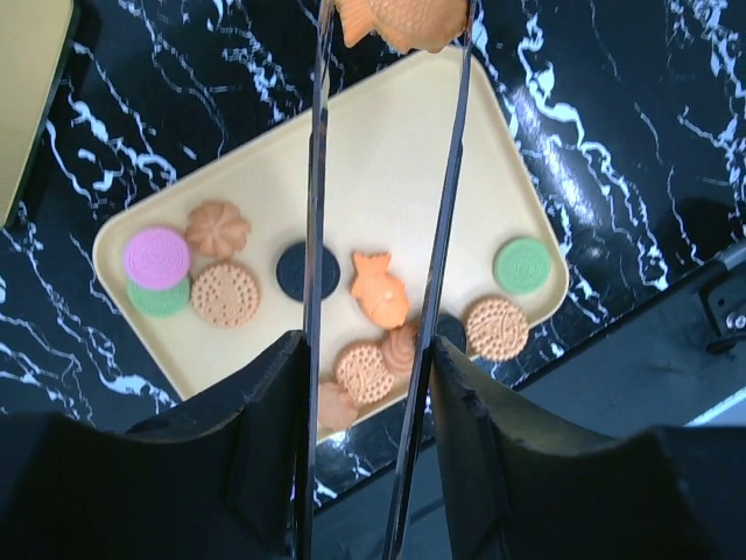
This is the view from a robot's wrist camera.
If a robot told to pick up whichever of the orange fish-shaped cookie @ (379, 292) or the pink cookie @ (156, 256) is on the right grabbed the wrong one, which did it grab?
the pink cookie
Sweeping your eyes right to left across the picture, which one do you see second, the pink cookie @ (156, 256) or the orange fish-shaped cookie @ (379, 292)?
the pink cookie
